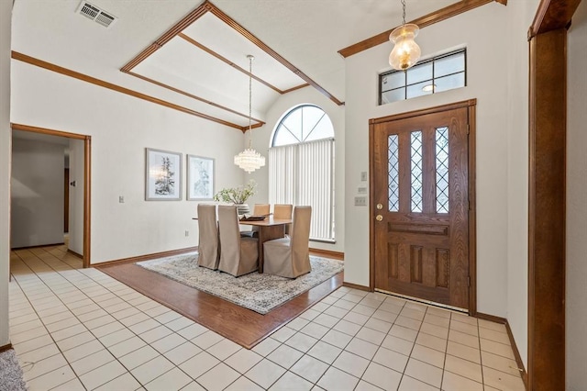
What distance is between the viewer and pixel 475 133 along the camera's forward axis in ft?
8.12

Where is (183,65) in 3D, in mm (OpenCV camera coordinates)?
(-1916, -2269, 4367)

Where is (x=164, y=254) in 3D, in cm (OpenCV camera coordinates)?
(-256, 118, 497)

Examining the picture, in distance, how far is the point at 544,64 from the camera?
1.44 metres

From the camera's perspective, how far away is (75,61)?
3695mm

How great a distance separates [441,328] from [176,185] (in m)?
5.07

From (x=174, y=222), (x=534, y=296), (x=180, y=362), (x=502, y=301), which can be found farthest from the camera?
(x=174, y=222)

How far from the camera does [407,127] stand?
284 cm

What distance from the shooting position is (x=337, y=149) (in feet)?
16.3

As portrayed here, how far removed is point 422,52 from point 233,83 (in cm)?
359

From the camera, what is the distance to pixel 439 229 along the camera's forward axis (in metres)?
2.64

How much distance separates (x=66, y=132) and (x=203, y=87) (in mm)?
2381

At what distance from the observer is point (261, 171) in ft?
20.8

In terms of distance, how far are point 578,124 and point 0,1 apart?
3889mm

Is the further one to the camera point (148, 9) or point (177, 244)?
point (177, 244)

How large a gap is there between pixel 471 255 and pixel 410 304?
817 millimetres

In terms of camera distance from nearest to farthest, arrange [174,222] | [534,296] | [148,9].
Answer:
[534,296] < [148,9] < [174,222]

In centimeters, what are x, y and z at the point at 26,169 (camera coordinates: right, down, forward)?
(-606, -59, 566)

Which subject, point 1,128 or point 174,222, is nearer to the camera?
point 1,128

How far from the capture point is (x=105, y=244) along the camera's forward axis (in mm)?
4230

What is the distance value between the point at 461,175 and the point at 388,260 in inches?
47.8

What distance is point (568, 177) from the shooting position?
4.59 feet

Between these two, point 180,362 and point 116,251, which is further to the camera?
point 116,251
